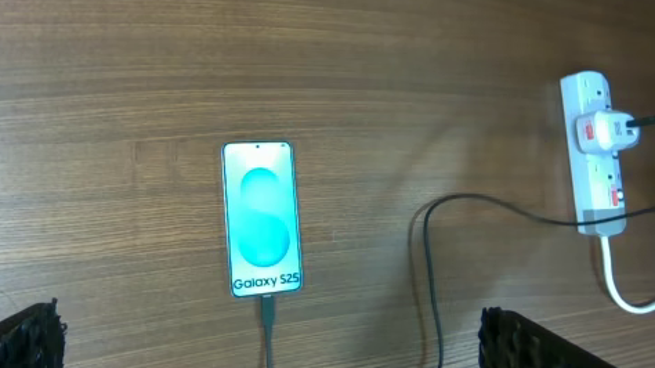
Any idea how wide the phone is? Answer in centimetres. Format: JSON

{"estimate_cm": 7.2}

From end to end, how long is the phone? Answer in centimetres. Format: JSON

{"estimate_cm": 14.5}

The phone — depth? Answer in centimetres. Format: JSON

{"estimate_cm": 43.6}

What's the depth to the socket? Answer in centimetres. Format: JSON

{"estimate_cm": 54.7}

